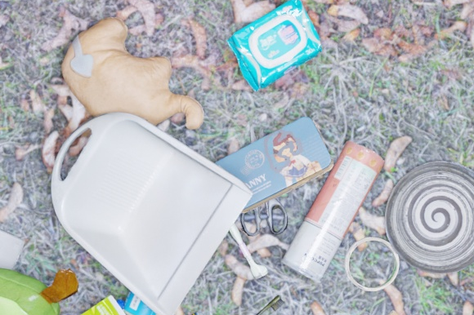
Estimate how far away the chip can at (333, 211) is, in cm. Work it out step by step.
Edges: (367, 149), (299, 274)
True size across the view ≈ 21.9 cm
Size in pixels = √((367 − 299)² + (274 − 149)²) = 142 px
Focal length ≈ 750 px
Distance = focal length × true size ÷ size in pixels = 750 × 21.9 ÷ 142 = 115.7 cm
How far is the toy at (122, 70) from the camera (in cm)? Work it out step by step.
Edges: (80, 32), (196, 129)
True size across the view ≈ 22.8 cm
Size in pixels = √((196 − 80)² + (129 − 32)²) = 151 px
Distance = focal length × true size ÷ size in pixels = 750 × 22.8 ÷ 151 = 113.2 cm
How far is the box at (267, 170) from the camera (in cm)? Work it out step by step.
Edges: (222, 168), (313, 122)
True size across the view ≈ 15.6 cm
Size in pixels = √((313 − 222)² + (168 − 122)²) = 102 px
Distance = focal length × true size ÷ size in pixels = 750 × 15.6 ÷ 102 = 114.7 cm
